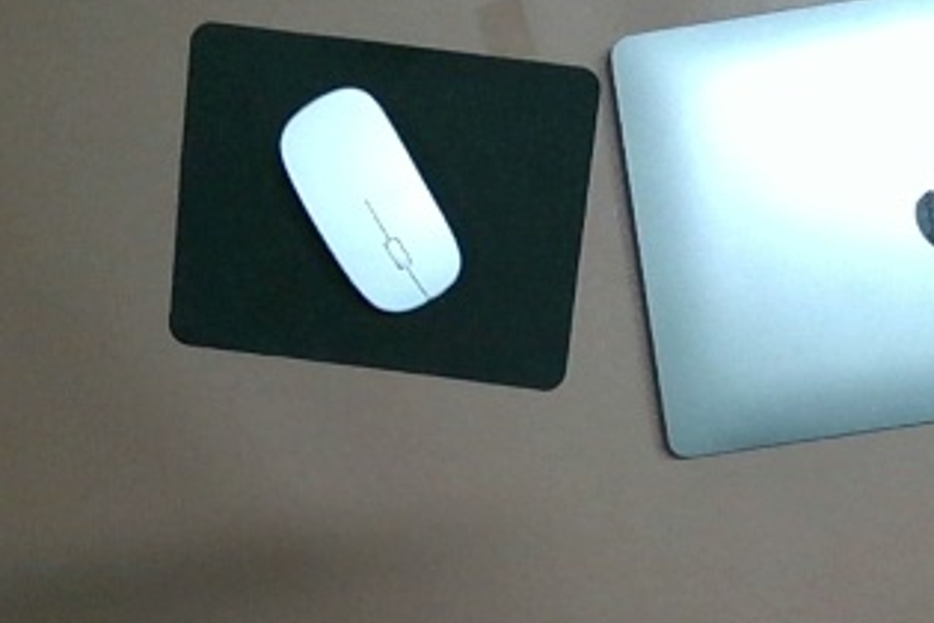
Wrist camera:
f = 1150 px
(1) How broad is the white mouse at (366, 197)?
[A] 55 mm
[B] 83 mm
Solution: A
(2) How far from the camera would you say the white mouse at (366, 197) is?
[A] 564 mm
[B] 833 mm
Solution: A
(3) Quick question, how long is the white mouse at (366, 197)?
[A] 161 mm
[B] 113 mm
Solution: B
